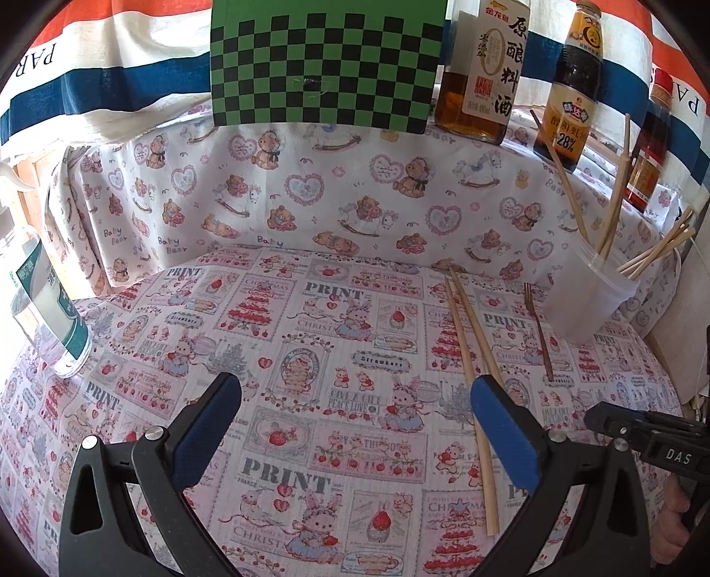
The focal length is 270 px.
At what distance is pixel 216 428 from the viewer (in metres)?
0.081

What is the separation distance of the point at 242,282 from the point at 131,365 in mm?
135

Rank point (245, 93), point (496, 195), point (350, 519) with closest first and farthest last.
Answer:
point (350, 519)
point (245, 93)
point (496, 195)

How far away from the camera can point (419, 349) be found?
214 mm

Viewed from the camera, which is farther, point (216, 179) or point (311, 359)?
point (216, 179)

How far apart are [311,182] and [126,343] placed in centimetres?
23.0

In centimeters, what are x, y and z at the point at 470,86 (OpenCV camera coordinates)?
(9.8, -17.7, 16.3)

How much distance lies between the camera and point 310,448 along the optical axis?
0.149 meters

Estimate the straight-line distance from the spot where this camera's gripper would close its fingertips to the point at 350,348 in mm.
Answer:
78

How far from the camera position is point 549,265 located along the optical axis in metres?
0.271

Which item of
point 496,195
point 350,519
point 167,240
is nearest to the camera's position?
point 350,519

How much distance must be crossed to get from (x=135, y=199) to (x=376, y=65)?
30.0cm

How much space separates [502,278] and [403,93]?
0.236 meters

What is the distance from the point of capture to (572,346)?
0.227 metres

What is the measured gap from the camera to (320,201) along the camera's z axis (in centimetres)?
23.9

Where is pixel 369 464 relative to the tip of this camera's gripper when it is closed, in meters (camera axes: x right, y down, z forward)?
(0.010, 0.068, 0.015)

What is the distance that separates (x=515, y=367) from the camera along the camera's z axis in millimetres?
206

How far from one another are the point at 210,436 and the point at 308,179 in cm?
21.3

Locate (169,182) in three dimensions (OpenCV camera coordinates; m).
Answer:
(-0.194, -0.121, 0.222)

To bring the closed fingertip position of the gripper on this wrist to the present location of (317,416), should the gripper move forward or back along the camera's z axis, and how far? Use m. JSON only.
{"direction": "forward", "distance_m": 0.036}

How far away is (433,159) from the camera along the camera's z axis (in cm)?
20.6

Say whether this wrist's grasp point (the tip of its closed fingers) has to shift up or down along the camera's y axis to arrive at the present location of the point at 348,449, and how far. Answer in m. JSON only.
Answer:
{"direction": "down", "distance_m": 0.061}

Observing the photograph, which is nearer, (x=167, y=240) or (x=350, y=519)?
(x=350, y=519)

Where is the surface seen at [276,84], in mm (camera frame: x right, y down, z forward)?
(-57, -157, 151)

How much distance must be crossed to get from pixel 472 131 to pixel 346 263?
185mm

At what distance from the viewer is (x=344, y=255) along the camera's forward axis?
29.2cm

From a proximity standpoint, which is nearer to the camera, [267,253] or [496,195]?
[496,195]
